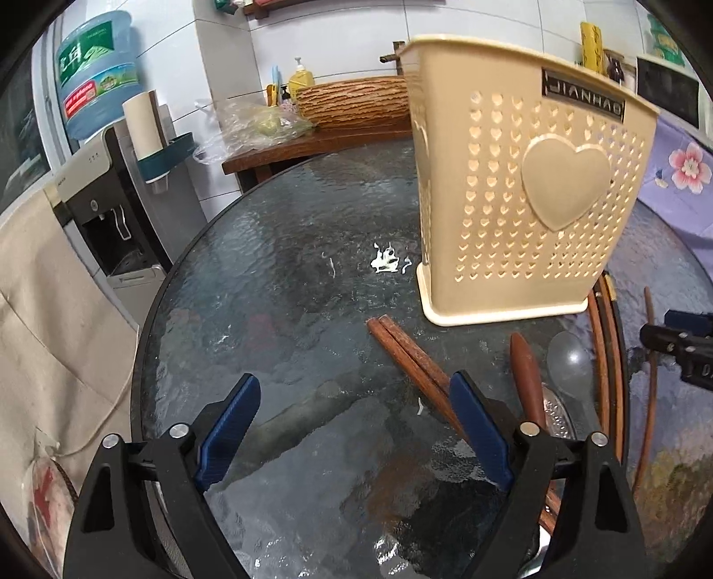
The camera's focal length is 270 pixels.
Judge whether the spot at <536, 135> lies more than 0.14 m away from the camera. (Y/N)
N.
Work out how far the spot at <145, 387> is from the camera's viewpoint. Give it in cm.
16.1 cm.
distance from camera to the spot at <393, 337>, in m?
0.161 m.
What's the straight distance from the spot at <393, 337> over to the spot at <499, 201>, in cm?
9.7 cm.
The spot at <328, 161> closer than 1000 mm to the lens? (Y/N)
Y.
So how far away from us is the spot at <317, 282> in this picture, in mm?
216 mm.
